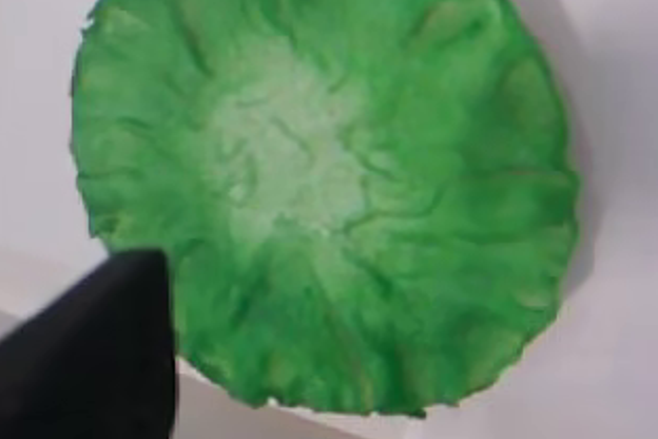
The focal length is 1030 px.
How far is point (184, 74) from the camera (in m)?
0.228
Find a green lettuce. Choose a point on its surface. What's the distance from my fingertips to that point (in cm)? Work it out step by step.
Where the fingertips would meet: at (434, 316), depth ≈ 12.2 cm
Green lettuce: at (317, 110), depth ≈ 22.4 cm
Ahead = object depth − fingertip depth = 22.4 − 12.2 = 10.2 cm
Right of the fingertips ≈ -2.6 cm
Down from the fingertips ≈ -2.4 cm
Straight-line distance = √(ahead² + right² + down²) = √(10.2² + (-2.6)² + (-2.4)²) = 10.8 cm
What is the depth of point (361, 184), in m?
0.226
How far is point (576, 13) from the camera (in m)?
0.230
